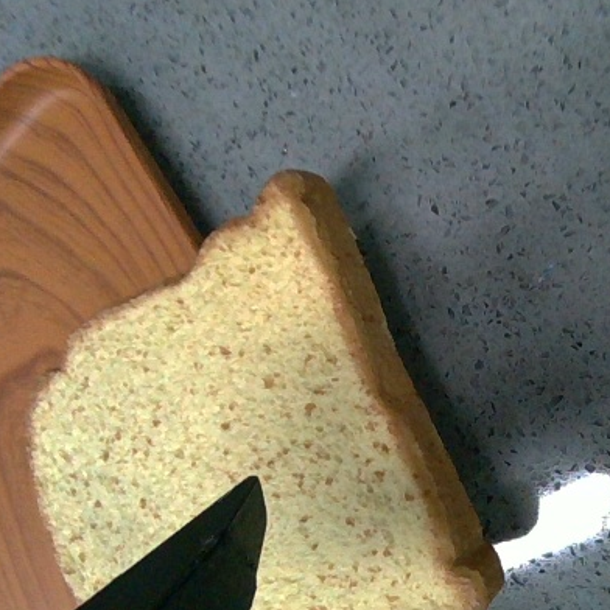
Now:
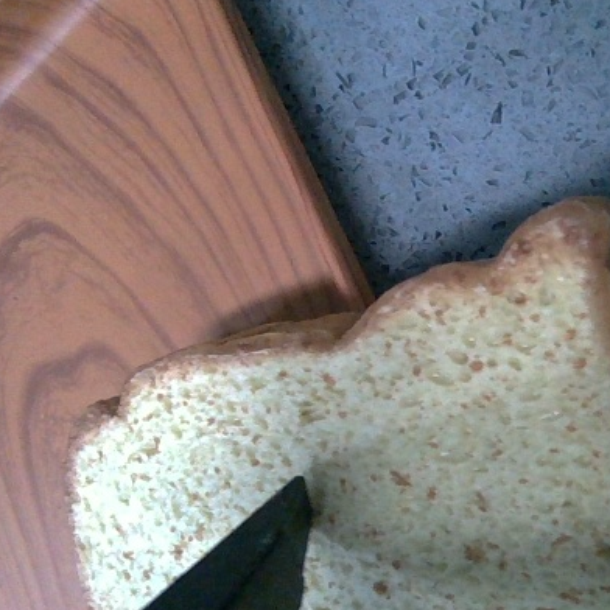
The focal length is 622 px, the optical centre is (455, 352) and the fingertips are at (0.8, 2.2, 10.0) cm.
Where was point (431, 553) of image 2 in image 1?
[247, 392]
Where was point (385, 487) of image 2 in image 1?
[218, 359]
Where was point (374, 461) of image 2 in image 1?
[210, 344]
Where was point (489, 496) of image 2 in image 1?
[270, 344]
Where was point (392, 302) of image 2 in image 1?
[205, 246]
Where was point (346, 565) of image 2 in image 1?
[204, 419]
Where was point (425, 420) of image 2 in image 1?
[232, 310]
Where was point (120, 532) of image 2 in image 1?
[66, 459]
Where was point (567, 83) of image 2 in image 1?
[319, 126]
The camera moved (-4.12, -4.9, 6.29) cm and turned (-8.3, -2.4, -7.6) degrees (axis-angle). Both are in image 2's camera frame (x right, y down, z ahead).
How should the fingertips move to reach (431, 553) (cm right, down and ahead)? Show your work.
In image 1: (247, 392)
Lens distortion: small
With the camera's turn undone = (247, 392) rotated by (8.3, 2.4, 7.6) degrees = (277, 276)
Disparity in y = 276 − 553 = -277 px
Pixels from centre = 276 − 352 = -76 px
Depth = (focal length × move down − pixels from centre × move ahead) / disparity = (622 × (-4.9) − (-76) × 6.29) / (-277) = (-3047.8 − (-478.04)) / (-277) = -2569.76 / (-277) = 9.3 cm
Right of the camera = (x − centre x) × depth / focal length = (431 − 455) × 9.3 / 622 = -0.4 cm
Down from the camera = (y − centre y) × depth / focal length = (553 − 352) × 9.3 / 622 = 3.0 cm
Offset = (right, down, depth) − fingertips = (-0.4, 3.0, 9.3) − (0.8, 2.2, 10.0) = (-1.2, 0.8, -0.7) cm
Is that point where the fingertips would close? yes
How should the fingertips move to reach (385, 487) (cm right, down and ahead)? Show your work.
In image 1: (218, 359)
Lens distortion: small
With the camera's turn undone = (218, 359) rotated by (8.3, 2.4, 7.6) degrees = (252, 239)
Disparity in y = 239 − 487 = -248 px
Pixels from centre = 239 − 352 = -113 px
Depth = (focal length × move down − pixels from centre × move ahead) / disparity = (622 × (-4.9) − (-113) × 6.29) / (-248) = (-3047.8 − (-710.77)) / (-248) = -2337.03 / (-248) = 9.4 cm
Right of the camera = (x − centre x) × depth / focal length = (385 − 455) × 9.4 / 622 = -1.1 cm
Down from the camera = (y − centre y) × depth / focal length = (487 − 352) × 9.4 / 622 = 2.0 cm
Offset = (right, down, depth) − fingertips = (-1.1, 2.0, 9.4) − (0.8, 2.2, 10.0) = (-1.9, -0.2, -0.6) cm
Is that point where the fingertips would close? yes
